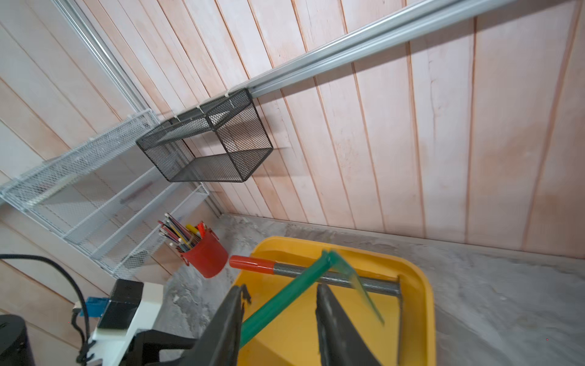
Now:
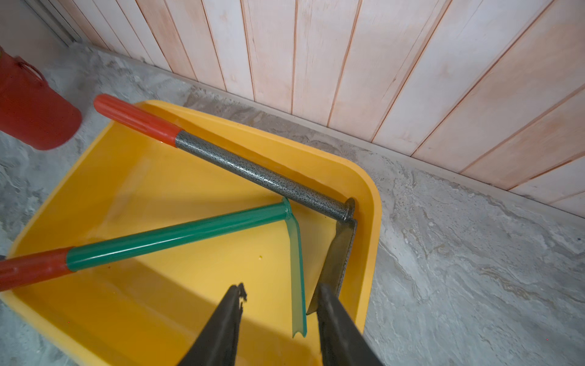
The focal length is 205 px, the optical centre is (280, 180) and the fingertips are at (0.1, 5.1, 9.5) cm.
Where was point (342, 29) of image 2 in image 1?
[369, 178]
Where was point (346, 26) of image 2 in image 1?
[371, 176]
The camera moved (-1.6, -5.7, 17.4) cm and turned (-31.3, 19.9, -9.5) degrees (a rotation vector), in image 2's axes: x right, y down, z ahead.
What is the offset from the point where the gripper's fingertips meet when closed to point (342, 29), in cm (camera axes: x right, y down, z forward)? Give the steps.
Same point in image 1: (369, 178)
Lens distortion: small, but non-square pixels can throw off triangulation
Depth by eye ≈ 23.9 cm
Right of the camera ≈ 7.2 cm
Down from the camera ≈ -16.5 cm
Offset = (right, down, depth) - fingertips = (7.2, -16.5, 23.9) - (0.1, 5.1, 9.5) = (7.1, -21.6, 14.4) cm
Is that point where the fingertips would close? no
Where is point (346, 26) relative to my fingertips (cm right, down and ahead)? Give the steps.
Same point in image 1: (371, 176)
Lens distortion: small, but non-square pixels can throw off triangulation
Depth by eye ≈ 23.5 cm
Right of the camera ≈ 7.6 cm
Down from the camera ≈ -16.5 cm
Offset = (right, down, depth) - fingertips = (7.6, -16.5, 23.5) - (0.1, 5.1, 9.5) = (7.5, -21.6, 14.0) cm
Is that point where the fingertips would close? no
